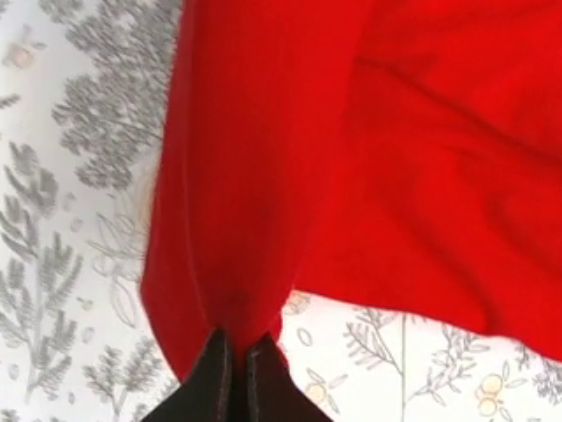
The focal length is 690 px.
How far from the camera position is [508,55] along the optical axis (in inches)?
11.01

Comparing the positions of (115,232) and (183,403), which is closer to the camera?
(183,403)

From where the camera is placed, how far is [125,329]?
0.292 m

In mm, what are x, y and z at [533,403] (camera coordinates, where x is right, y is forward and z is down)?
(110, 302, 84)

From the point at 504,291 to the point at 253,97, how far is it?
175 millimetres

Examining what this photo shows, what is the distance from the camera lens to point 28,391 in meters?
0.291

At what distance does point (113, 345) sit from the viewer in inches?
11.50

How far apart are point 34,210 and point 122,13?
3.51 inches

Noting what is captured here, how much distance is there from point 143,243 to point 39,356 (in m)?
0.067

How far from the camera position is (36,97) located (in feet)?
0.933

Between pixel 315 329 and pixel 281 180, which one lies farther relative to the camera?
pixel 315 329

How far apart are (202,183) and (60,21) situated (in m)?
0.169

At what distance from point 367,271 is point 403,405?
6.4cm

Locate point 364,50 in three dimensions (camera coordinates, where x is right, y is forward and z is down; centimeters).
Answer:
(3.2, 27.7, -6.3)

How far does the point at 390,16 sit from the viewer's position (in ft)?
0.909

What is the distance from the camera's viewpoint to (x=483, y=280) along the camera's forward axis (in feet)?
0.926

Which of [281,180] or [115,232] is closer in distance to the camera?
[281,180]

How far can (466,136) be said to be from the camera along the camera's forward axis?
0.926 ft

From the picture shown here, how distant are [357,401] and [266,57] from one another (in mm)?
193

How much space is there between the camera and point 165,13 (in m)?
0.285

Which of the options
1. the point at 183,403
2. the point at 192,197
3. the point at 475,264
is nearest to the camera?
the point at 183,403

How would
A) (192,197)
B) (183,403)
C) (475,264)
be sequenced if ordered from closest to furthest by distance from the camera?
(183,403) → (192,197) → (475,264)

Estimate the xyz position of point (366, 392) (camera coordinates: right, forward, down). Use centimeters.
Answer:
(3.7, 29.8, 7.9)
